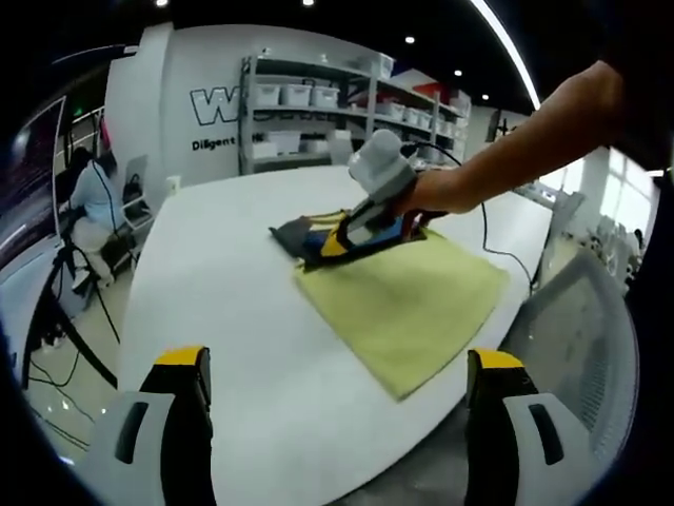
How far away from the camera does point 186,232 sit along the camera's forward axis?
0.45 metres

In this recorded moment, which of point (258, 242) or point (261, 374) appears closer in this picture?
point (261, 374)

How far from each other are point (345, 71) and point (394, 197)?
267.9 cm

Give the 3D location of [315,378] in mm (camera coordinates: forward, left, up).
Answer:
(196, 26, -126)

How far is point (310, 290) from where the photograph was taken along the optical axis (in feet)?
1.03

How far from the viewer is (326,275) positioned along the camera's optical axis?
0.35 m

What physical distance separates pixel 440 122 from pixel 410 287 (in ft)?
13.84

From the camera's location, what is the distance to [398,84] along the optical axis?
7.937ft

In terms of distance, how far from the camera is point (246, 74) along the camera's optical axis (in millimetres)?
1778

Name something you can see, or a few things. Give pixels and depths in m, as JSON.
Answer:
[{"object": "white tabletop", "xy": [242, 316], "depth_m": 0.258}, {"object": "yellow-green template", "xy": [411, 300], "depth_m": 0.306}]

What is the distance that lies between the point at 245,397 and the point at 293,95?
245.7cm

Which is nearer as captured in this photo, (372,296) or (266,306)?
(266,306)

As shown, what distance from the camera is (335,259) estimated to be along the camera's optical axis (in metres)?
0.38

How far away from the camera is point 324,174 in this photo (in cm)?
107.9

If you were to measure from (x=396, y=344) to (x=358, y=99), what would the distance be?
357.5 cm

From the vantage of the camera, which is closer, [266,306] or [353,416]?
[353,416]

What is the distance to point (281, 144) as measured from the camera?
2228 millimetres

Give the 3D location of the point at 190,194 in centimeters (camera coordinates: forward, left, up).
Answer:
(73.6, 61.3, 23.3)
